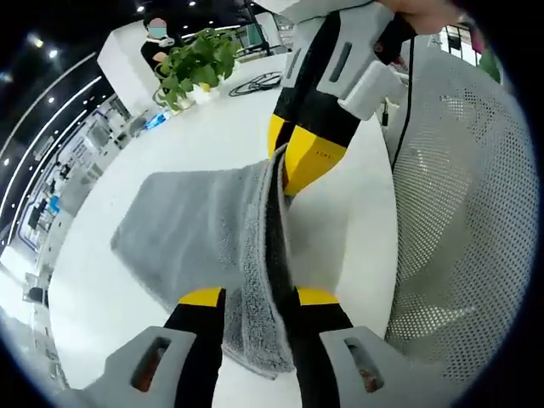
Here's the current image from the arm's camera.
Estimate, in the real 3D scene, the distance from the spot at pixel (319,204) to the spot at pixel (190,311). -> 15.7 cm
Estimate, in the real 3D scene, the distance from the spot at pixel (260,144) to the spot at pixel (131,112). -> 376.9 cm
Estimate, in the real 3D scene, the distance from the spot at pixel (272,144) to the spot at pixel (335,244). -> 10.4 cm
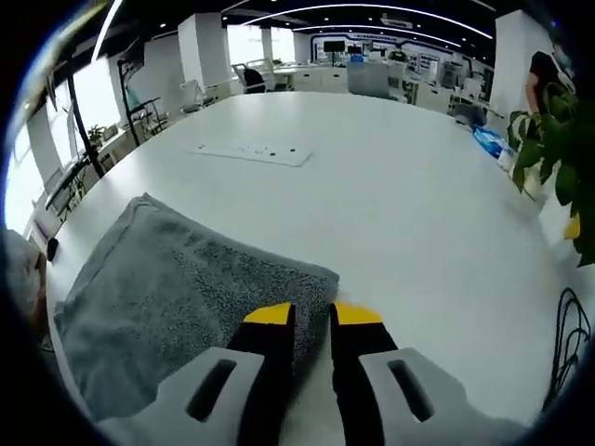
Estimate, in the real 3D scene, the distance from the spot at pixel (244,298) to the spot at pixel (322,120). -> 42.1 cm
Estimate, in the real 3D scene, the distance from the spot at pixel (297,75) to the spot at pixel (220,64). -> 253.4 cm
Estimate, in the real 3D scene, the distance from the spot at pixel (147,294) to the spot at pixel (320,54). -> 718.1 cm
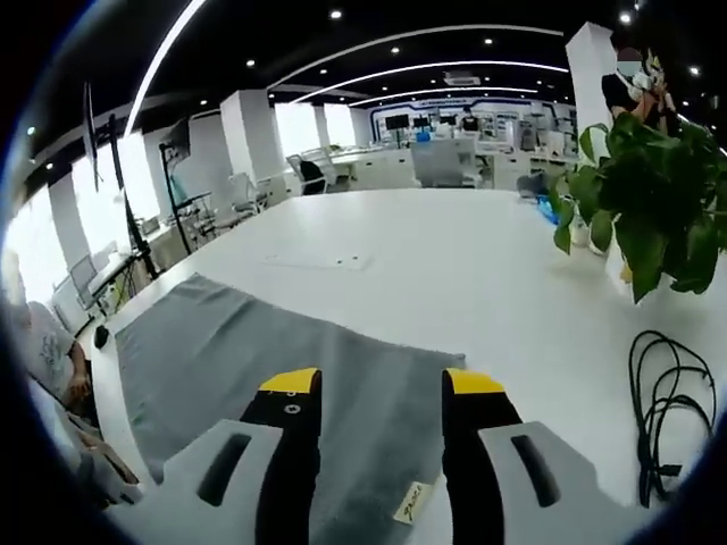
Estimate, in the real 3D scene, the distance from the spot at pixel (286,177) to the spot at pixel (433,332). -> 424.0 cm
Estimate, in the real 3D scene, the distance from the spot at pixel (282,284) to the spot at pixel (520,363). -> 41.2 cm
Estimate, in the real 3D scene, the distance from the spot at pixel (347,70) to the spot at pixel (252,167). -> 299.2 cm
